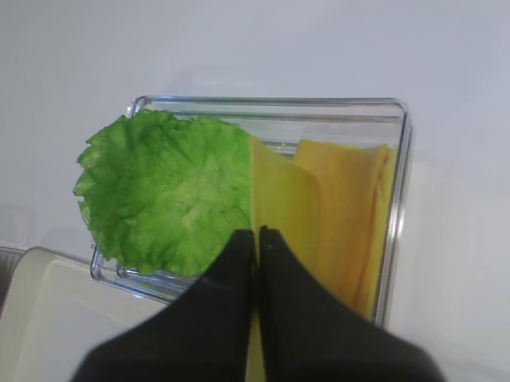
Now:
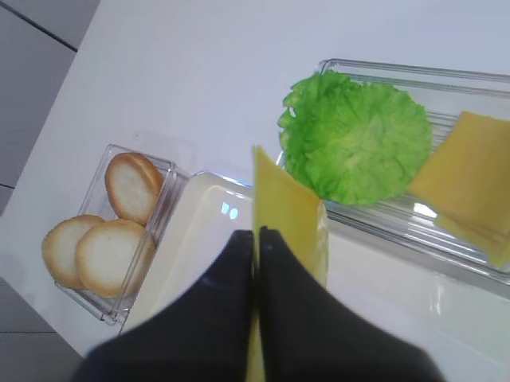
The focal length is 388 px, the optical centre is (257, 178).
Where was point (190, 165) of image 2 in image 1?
[29, 236]
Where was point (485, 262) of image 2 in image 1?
hidden
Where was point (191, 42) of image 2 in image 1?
[20, 83]
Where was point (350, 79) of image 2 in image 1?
[173, 117]
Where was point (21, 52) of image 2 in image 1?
out of view
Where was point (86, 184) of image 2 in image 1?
out of view
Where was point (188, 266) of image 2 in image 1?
[34, 369]
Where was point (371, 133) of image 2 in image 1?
[208, 178]
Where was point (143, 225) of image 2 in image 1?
out of view
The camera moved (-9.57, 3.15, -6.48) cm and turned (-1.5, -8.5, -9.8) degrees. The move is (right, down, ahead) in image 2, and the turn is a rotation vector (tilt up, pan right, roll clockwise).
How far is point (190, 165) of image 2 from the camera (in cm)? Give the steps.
Same point in image 1: (29, 236)
Lens distortion: small
With the camera's turn undone = (29, 236) rotated by (1.5, 8.5, 9.8) degrees = (96, 190)
Disparity in x = 96 − 190 = -94 px
Pixels from centre = 96 − 257 = -161 px
Depth = (focal length × move right − pixels from centre × move ahead) ÷ disparity = (388 × (-9.57) − (-161) × (-6.48)) ÷ (-94) = (-3713.16 − 1043.28) ÷ (-94) = -4756.44 ÷ (-94) = 50.6 cm
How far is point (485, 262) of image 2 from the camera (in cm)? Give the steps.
Same point in image 1: hidden, so can't triangulate
Estimated depth ≈ 28.2 cm
